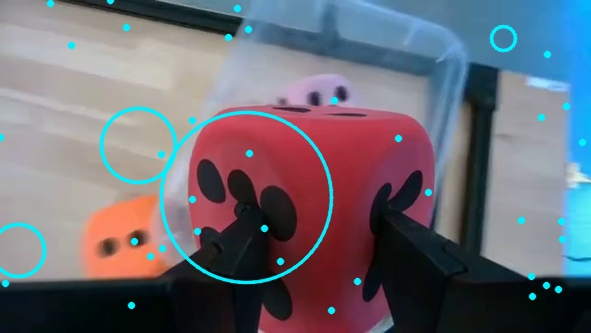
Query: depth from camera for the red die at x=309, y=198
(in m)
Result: About 0.084 m.
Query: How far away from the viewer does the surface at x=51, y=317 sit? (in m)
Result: About 0.036 m.
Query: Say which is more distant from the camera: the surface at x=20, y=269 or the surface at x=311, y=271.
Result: The surface at x=20, y=269.
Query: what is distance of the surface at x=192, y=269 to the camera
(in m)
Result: About 0.061 m.
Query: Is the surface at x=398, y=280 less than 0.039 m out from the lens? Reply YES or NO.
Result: NO.
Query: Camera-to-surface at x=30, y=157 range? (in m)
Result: About 0.377 m.
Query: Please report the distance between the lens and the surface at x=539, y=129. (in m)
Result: About 0.394 m.
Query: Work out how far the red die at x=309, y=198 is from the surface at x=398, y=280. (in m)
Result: About 0.033 m.
